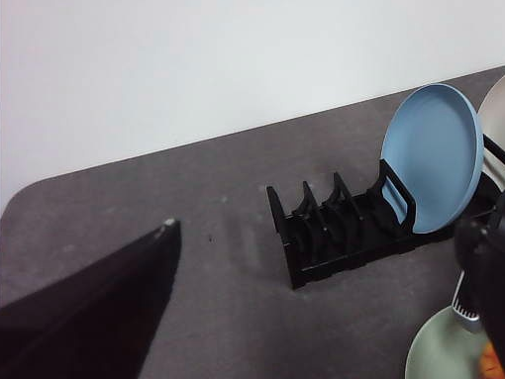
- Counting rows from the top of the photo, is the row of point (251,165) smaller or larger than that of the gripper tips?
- smaller
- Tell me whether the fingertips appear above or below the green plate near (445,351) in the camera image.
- above
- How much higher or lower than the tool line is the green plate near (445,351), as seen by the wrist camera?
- down 30.2cm
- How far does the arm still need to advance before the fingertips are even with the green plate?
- 25.4cm
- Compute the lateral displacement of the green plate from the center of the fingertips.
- right 13.2cm
